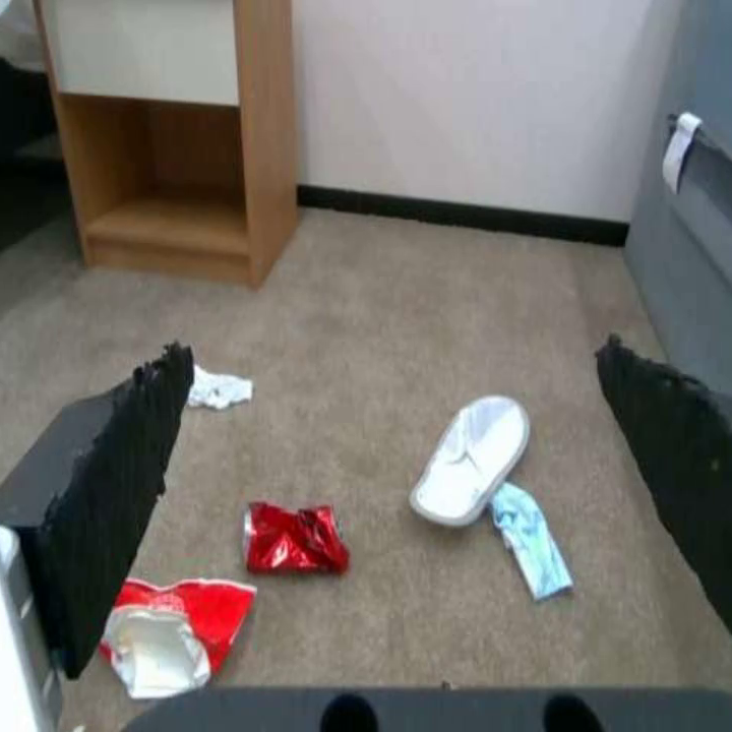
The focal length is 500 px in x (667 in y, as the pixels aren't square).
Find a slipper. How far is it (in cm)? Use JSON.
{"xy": [485, 440], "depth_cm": 66.7}
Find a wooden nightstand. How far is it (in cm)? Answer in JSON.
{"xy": [173, 89], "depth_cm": 88.9}
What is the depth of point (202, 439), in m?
0.71
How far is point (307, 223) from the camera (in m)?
1.28
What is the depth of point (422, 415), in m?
0.76
